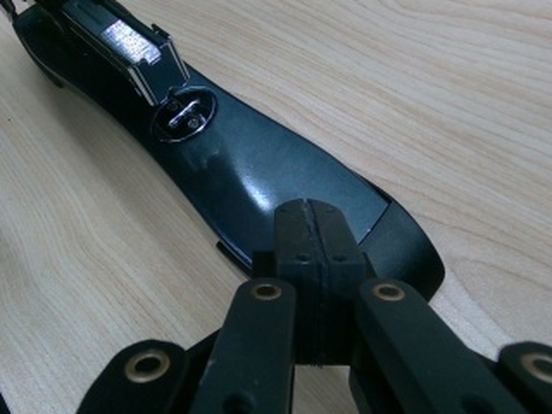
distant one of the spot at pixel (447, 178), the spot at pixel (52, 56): the spot at pixel (52, 56)
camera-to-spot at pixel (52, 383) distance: 123mm
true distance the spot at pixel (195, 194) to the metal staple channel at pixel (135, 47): 54mm
